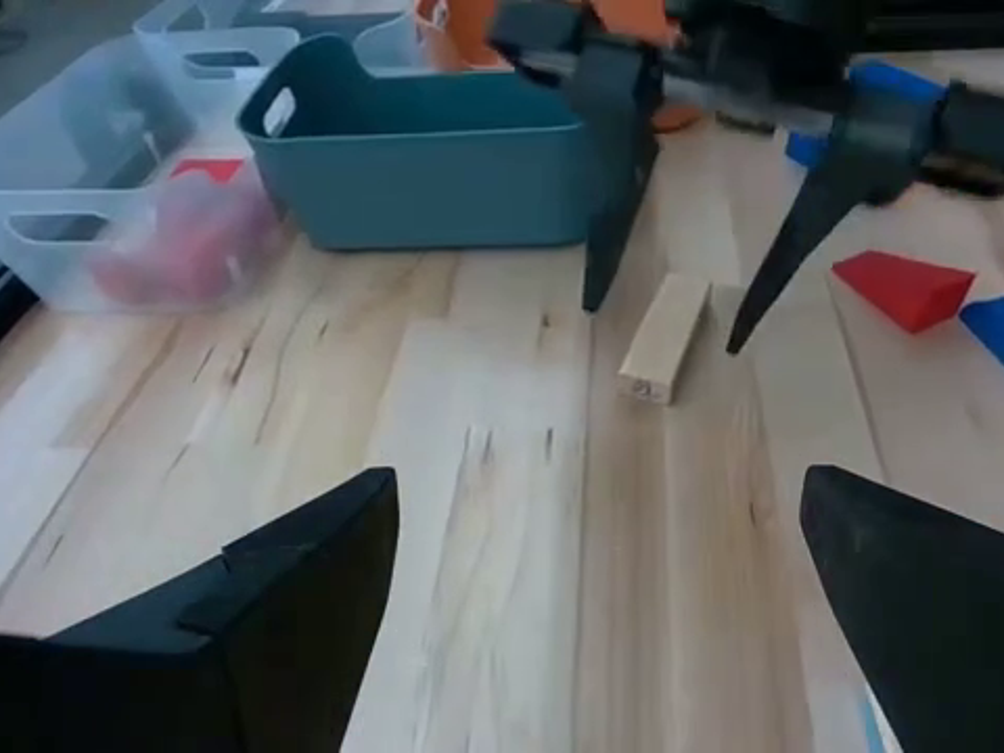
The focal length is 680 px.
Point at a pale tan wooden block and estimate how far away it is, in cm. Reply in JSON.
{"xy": [664, 335], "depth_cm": 32.8}
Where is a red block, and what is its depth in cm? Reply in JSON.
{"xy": [915, 289], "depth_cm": 32.6}
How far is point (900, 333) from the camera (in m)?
0.330
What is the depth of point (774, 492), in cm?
27.5
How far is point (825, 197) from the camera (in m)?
0.224
